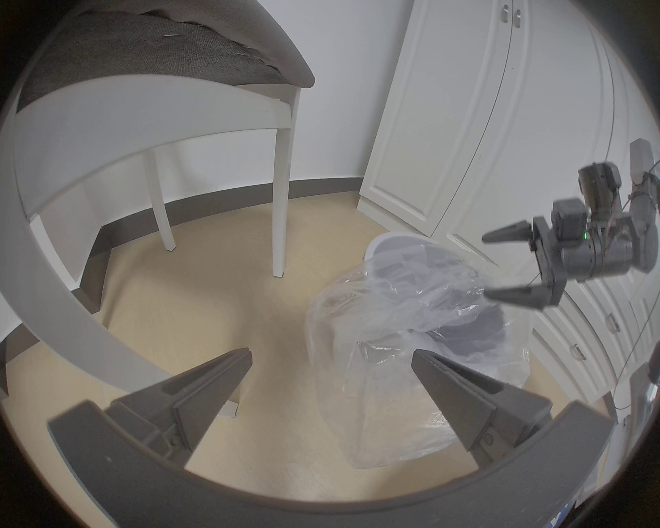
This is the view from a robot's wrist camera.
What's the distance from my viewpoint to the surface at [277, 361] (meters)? ~0.311 m
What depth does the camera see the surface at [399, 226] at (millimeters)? ~741 mm
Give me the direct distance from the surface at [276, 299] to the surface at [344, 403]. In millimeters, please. ~269 mm
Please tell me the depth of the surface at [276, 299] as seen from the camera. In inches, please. ~16.3 in
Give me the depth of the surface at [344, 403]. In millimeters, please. ~272 mm
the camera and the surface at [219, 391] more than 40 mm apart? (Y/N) Y
